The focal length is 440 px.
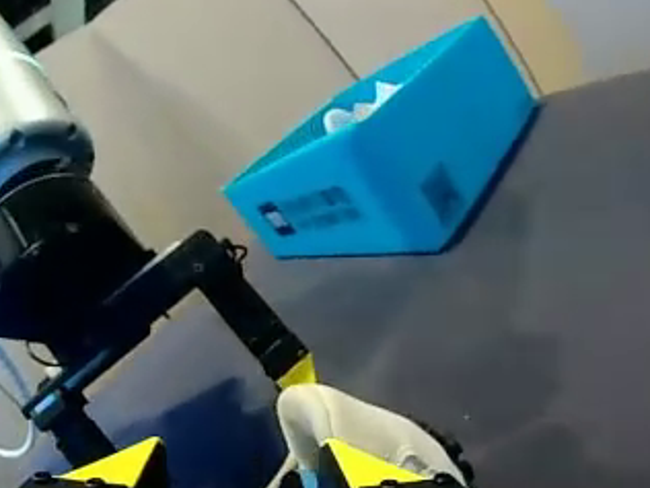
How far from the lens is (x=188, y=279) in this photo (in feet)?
0.610

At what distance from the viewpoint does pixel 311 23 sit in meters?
1.937

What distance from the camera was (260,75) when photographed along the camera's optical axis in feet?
6.287

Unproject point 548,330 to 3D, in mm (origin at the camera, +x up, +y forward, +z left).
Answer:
(-49, 242, -142)

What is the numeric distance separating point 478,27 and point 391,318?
1.217ft

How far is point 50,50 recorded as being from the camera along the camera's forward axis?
1564mm

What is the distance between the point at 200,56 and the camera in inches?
72.08

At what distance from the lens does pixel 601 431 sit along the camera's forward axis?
165 mm

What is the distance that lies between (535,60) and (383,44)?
2.702 ft

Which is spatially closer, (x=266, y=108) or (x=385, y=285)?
(x=385, y=285)

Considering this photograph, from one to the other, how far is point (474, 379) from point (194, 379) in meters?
0.372

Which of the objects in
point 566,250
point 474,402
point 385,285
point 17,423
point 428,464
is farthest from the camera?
point 17,423

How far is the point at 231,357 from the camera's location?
19.38 inches

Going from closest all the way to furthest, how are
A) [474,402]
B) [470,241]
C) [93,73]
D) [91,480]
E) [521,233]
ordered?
[91,480] → [474,402] → [521,233] → [470,241] → [93,73]

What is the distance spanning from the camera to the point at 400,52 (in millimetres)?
1959

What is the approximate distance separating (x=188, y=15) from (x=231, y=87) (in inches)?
16.79

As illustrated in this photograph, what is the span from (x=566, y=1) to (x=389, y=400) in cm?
208.7

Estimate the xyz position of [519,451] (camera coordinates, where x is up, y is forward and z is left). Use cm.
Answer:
(-10.1, 18.8, -10.4)

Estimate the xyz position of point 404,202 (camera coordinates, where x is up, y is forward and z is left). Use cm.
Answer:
(3.8, 39.0, -7.3)

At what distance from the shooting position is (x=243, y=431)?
34.8 centimetres

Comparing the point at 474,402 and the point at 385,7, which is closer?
the point at 474,402

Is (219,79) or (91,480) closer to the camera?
(91,480)

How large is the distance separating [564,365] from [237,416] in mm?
289
